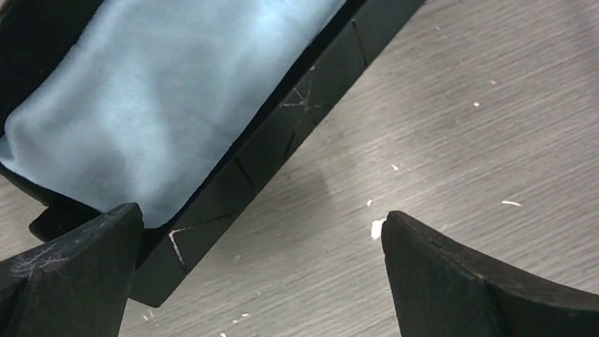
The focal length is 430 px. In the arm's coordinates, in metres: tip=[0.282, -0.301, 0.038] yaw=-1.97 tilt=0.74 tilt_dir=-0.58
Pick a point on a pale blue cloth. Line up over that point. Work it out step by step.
Pale blue cloth: at (174, 65)
Going straight down, the gripper lands at: (250, 199)
Error right in the picture ≈ -0.029 m
Error up in the picture ≈ 0.052 m
Picture right, in the arm's axes = (cos(yaw), sin(yaw)) = (cos(-1.97), sin(-1.97)) = (-0.389, -0.921)
Picture up, in the arm's axes = (-sin(yaw), cos(yaw)) = (0.921, -0.389)
Move = error right × picture right + error up × picture up = -0.029 × (-0.389, -0.921) + 0.052 × (0.921, -0.389) = (0.059, 0.006) m
Target = tip + move = (0.282, -0.301) + (0.059, 0.006) = (0.341, -0.295) m
Length of the move = √(0.059² + 0.006²) = 0.059 m
Already lined up (within 0.02 m)? 0.059 ≥ 0.02, so no
